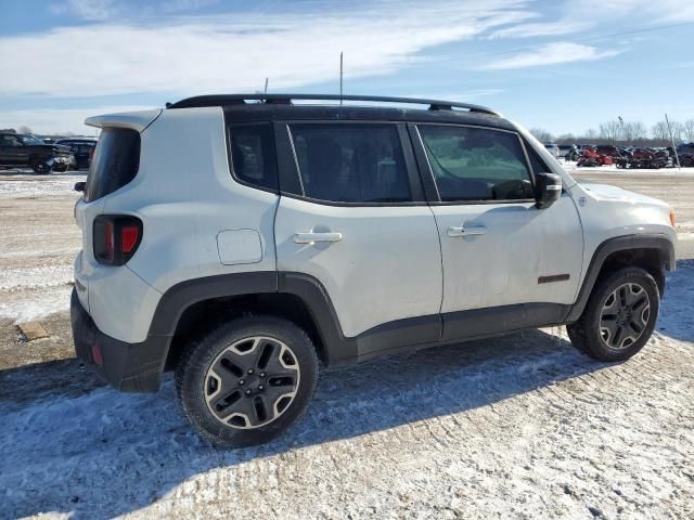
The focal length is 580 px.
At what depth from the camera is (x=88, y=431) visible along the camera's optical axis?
3.37m

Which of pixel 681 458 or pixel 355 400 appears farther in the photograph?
pixel 355 400

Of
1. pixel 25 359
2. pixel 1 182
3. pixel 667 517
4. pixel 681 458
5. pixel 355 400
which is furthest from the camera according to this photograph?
pixel 1 182

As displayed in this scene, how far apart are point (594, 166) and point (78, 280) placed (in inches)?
1810

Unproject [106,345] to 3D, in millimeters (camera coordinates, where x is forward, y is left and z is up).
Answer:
(2977, 1232, -437)

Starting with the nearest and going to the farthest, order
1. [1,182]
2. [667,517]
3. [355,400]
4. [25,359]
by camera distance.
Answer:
1. [667,517]
2. [355,400]
3. [25,359]
4. [1,182]

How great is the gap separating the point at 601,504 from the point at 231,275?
208 centimetres

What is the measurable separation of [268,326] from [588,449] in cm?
187

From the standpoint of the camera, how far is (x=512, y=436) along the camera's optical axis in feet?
10.9

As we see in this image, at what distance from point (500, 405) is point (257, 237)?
190 centimetres

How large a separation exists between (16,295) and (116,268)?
4.19 metres

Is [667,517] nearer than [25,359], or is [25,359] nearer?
[667,517]

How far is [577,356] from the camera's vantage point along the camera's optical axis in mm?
4508

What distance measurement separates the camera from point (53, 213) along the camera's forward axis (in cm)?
1270

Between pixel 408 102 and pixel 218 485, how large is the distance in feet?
8.29

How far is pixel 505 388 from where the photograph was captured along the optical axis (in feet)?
12.9

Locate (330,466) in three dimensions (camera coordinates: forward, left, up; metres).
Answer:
(3.04, 0.09, -1.08)

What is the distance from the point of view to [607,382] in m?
4.02

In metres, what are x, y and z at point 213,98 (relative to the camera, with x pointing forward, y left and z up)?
(3.22, 0.74, 0.90)

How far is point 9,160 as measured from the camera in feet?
82.2

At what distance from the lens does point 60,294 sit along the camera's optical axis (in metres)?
6.31

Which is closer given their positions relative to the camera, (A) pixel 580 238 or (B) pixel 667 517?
(B) pixel 667 517

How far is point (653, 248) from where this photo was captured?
4352mm
